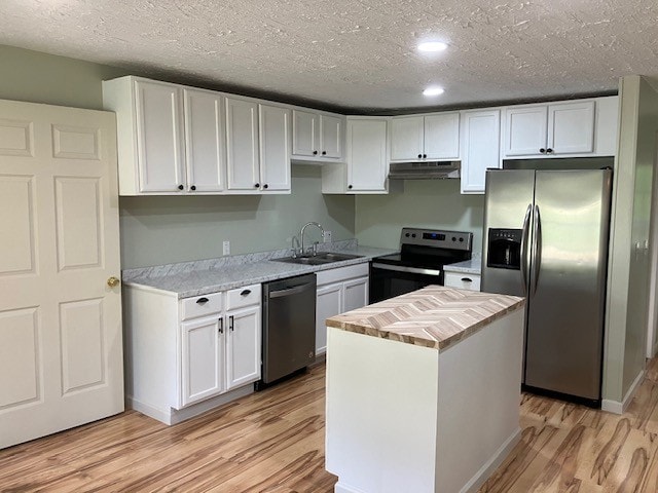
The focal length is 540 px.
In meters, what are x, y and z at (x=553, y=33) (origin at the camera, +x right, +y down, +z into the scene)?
(1.10, -1.04, 2.63)

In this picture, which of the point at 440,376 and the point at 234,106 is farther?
the point at 234,106

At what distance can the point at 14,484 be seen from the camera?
2738 mm

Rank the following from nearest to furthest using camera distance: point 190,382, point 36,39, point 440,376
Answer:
point 440,376, point 36,39, point 190,382

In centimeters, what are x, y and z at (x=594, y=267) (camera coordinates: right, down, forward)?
(181, 14, 367)

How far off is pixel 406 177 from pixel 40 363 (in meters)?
3.34

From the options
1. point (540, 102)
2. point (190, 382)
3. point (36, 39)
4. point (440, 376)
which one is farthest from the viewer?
point (540, 102)

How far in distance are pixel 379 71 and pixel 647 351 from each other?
358 cm

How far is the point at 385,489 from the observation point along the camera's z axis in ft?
8.10

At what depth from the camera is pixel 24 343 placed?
312 centimetres

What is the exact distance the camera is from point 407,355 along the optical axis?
2.35 meters

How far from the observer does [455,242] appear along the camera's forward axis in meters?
5.15

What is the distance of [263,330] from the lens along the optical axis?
12.9ft

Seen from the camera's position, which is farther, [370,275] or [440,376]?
[370,275]

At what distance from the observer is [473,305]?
2863 mm

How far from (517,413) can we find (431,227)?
245 cm

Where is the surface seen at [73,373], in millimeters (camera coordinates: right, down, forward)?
(-1593, 792, 3355)

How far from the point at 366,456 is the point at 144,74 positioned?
285 cm

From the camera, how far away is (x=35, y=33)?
2750 mm

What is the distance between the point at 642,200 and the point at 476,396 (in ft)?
7.33

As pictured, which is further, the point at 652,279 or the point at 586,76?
the point at 652,279

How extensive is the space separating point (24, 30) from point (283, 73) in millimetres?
1519

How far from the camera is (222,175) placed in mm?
3908
